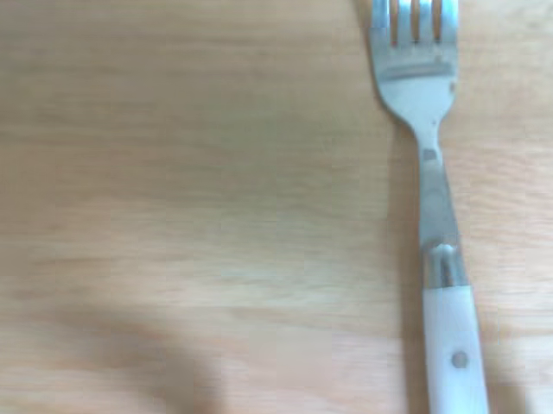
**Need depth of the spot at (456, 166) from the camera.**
6.6 in.

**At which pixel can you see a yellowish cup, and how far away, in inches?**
I can't spot any yellowish cup.

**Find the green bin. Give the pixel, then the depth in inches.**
I can't find the green bin in this picture.

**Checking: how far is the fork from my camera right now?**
6.3 in.

